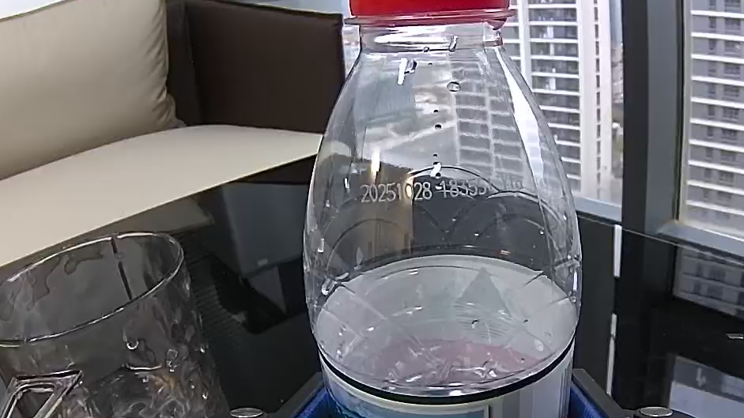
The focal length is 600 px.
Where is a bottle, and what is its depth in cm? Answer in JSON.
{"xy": [443, 251], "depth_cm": 10.1}
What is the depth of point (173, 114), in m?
1.323
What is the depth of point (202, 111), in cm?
146.8
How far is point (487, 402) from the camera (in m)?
0.108
